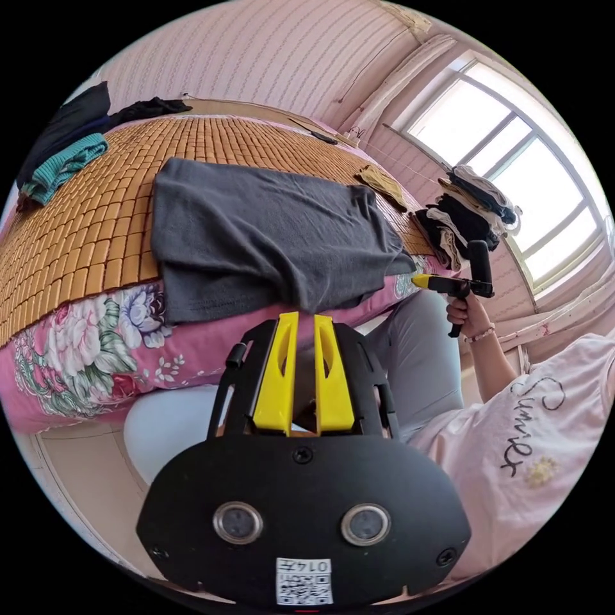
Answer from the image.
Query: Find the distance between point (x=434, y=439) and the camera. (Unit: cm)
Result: The depth is 23.0 cm.
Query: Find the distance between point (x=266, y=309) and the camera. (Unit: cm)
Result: The depth is 18.9 cm.
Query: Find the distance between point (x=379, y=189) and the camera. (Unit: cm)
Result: The depth is 54.7 cm.
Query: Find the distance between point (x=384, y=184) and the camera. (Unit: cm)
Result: The depth is 61.3 cm.
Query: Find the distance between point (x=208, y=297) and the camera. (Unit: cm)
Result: The depth is 15.7 cm.
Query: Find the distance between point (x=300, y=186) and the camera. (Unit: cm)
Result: The depth is 31.9 cm.
